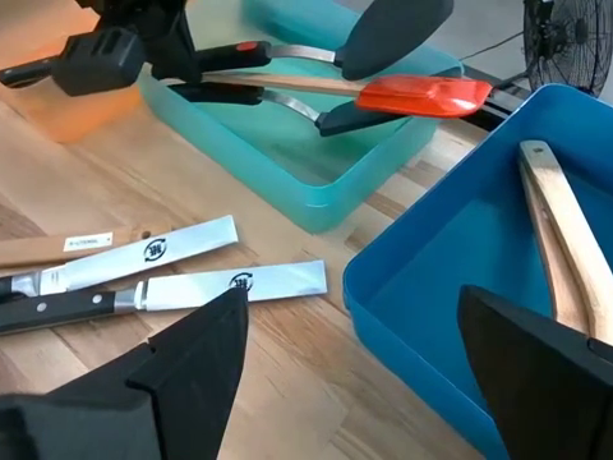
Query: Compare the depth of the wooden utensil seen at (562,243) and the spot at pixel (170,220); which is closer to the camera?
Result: The wooden utensil seen at (562,243)
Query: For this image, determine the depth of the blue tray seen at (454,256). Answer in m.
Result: 0.312 m
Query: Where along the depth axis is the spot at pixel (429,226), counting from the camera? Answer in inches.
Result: 11.8 in
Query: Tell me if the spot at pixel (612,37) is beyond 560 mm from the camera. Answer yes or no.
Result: Yes
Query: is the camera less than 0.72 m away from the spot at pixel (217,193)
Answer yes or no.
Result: Yes
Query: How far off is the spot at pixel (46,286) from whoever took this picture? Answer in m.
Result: 0.298 m
